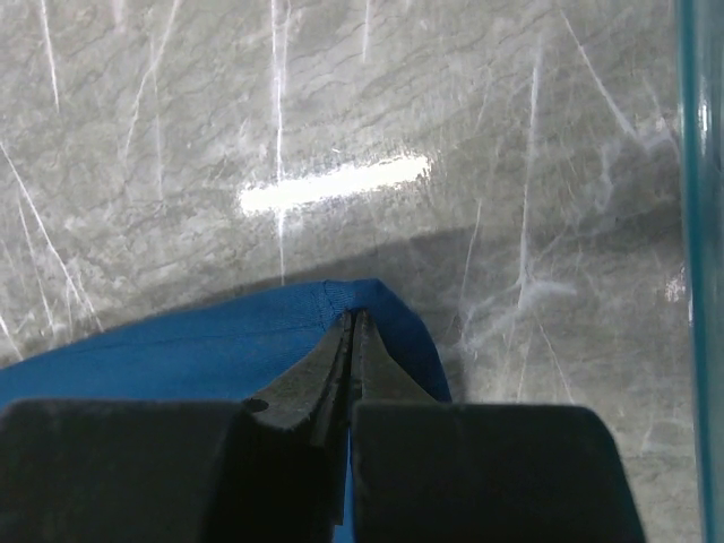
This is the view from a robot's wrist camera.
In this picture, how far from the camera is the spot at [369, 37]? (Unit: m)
About 0.182 m.
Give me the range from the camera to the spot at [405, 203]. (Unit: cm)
19.7 cm from the camera.
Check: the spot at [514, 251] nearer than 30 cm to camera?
yes
